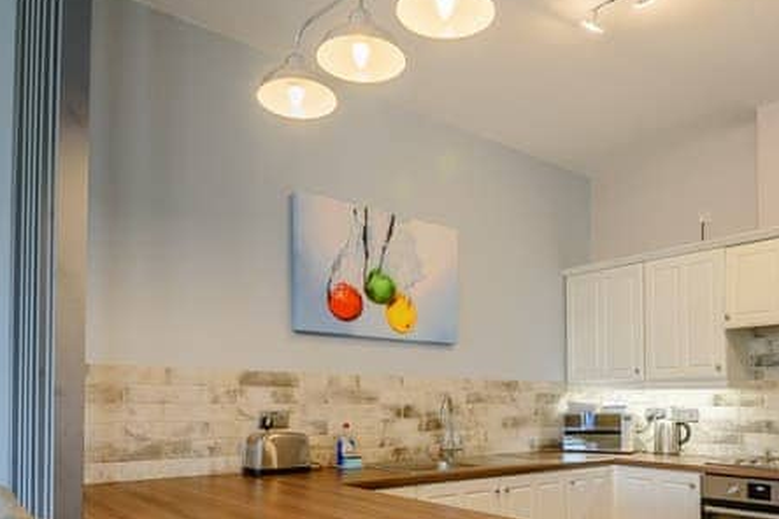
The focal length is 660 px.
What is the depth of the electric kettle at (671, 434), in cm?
409.4
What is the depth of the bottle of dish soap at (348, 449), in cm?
316.2
